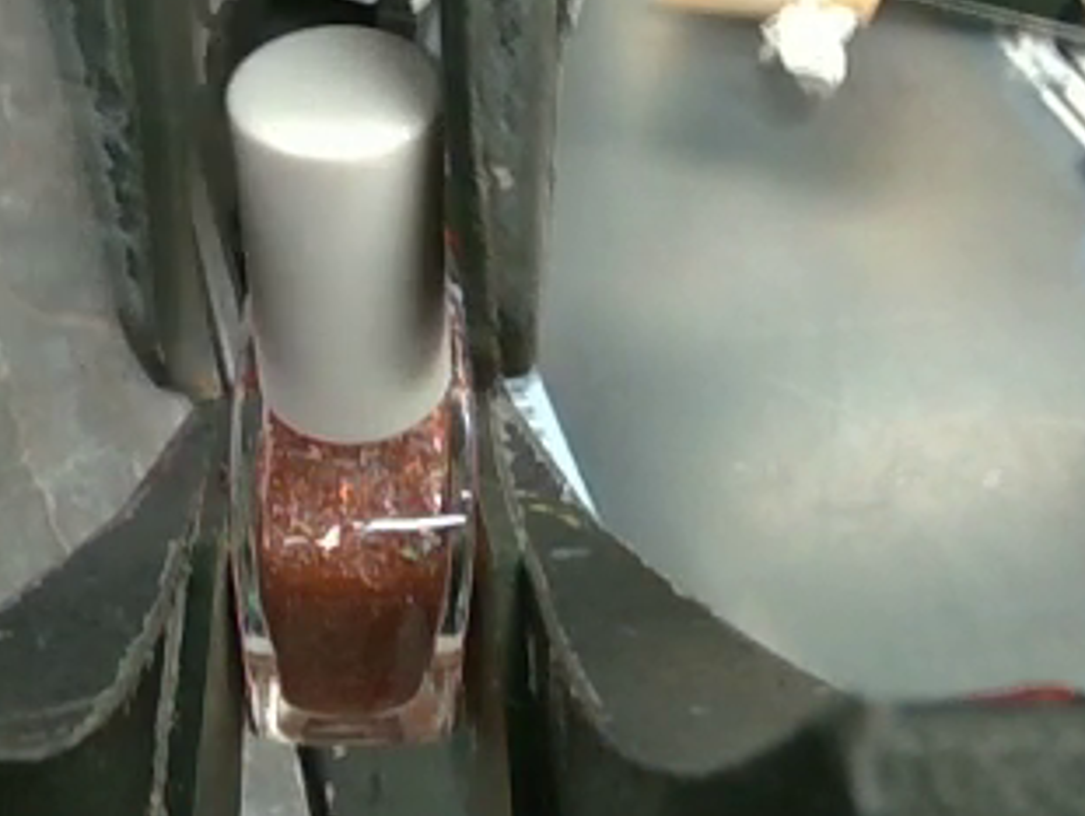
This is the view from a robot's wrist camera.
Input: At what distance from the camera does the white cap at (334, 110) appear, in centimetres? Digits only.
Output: 9.4
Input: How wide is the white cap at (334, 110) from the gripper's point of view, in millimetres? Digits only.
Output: 15
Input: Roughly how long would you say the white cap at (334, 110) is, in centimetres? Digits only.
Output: 3.3
